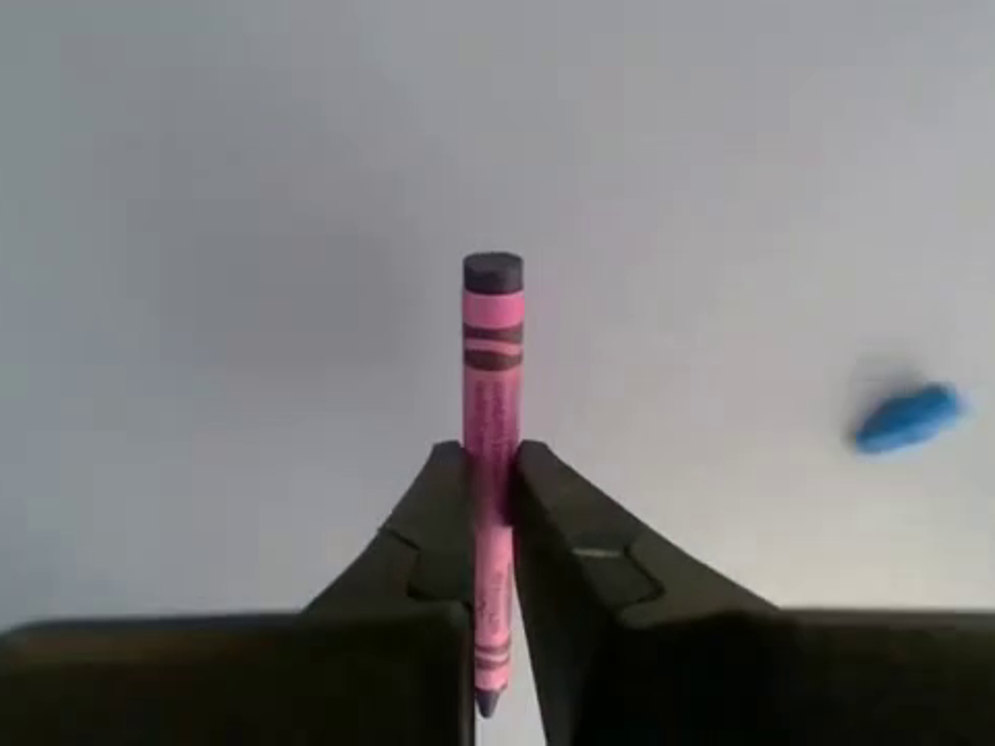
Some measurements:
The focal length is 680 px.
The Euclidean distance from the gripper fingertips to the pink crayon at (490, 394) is 2 cm.
